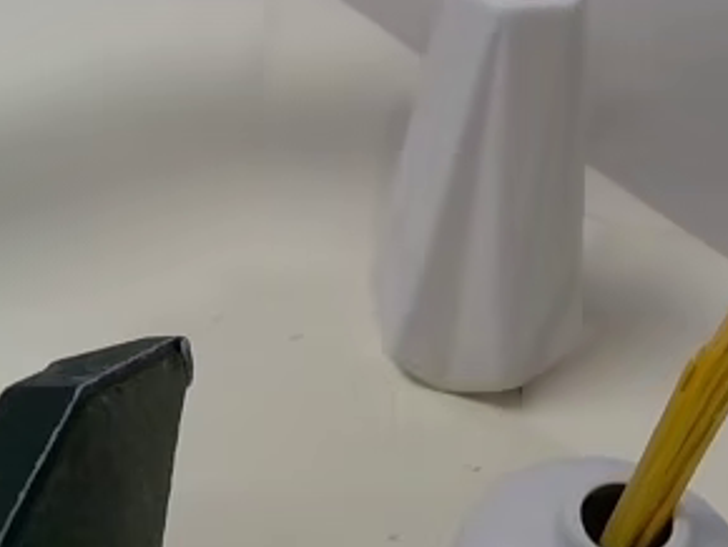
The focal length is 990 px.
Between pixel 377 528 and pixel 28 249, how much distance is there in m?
0.191

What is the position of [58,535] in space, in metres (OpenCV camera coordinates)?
(-0.021, 0.018, 0.069)

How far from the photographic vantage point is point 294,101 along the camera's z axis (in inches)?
19.87

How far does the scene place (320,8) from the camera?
59.2 cm

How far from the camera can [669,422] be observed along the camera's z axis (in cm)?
19.0

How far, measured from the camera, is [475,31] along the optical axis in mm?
284

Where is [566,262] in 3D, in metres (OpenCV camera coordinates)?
(0.069, -0.004, 0.330)

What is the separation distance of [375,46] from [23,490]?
512 mm

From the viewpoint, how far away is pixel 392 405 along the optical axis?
35.0cm

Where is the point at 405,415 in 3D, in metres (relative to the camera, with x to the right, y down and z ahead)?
(0.015, 0.050, 0.347)

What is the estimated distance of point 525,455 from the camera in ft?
1.100

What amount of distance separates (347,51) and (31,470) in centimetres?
50.4

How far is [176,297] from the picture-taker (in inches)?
15.23

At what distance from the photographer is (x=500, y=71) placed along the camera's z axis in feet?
0.935

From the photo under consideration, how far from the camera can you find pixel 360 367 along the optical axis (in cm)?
36.3
